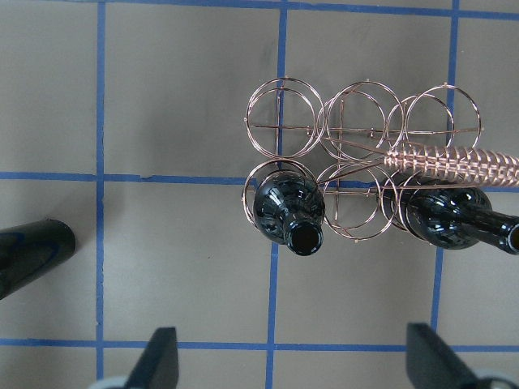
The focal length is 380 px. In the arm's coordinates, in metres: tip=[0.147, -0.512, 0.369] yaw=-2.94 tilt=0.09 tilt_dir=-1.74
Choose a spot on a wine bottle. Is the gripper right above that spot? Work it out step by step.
Wine bottle: at (289, 202)
Spot straight below the gripper: (262, 229)
Error right in the picture ≈ 0.020 m
Error up in the picture ≈ 0.045 m
Picture right, in the arm's axes = (cos(yaw), sin(yaw)) = (cos(-2.94), sin(-2.94)) = (-0.980, -0.200)
Picture up, in the arm's axes = (-sin(yaw), cos(yaw)) = (0.200, -0.980)
Move = error right × picture right + error up × picture up = 0.020 × (-0.980, -0.200) + 0.045 × (0.200, -0.980) = (-0.011, -0.048) m
Goal = tip + move = (0.147, -0.512) + (-0.011, -0.048) = (0.136, -0.560) m
Distance to move = √((-0.011)² + (-0.048)²) = 0.049 m
Lined up (within 0.02 m)? 0.049 ≥ 0.02, so no
